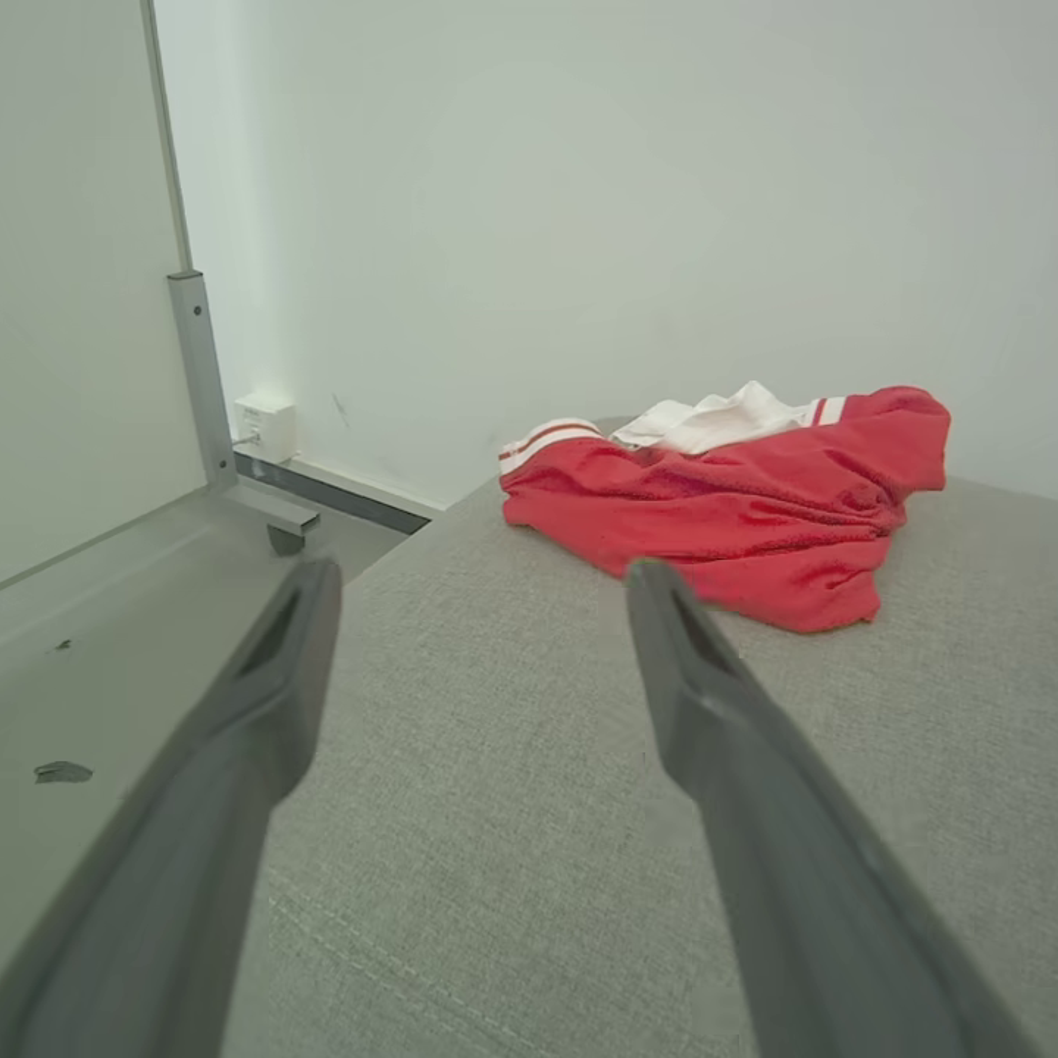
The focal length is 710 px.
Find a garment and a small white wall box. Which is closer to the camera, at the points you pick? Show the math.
Garment: at (767, 509), depth ~ 36.2 cm
Small white wall box: at (263, 413), depth ~ 108.7 cm
Depths: 36.2 < 108.7
Closer: garment
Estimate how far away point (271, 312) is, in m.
1.05
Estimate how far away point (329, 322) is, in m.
1.00
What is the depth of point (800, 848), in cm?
6.3
